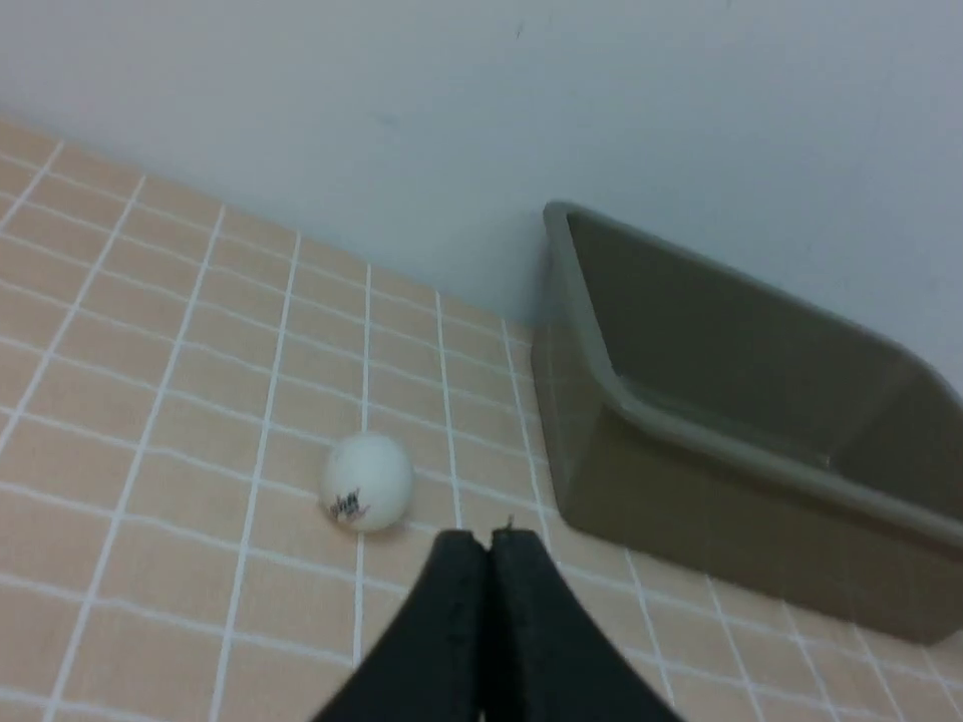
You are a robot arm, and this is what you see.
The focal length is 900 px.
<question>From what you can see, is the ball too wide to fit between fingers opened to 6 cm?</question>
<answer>no</answer>
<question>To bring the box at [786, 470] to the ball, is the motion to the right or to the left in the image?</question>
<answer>left</answer>
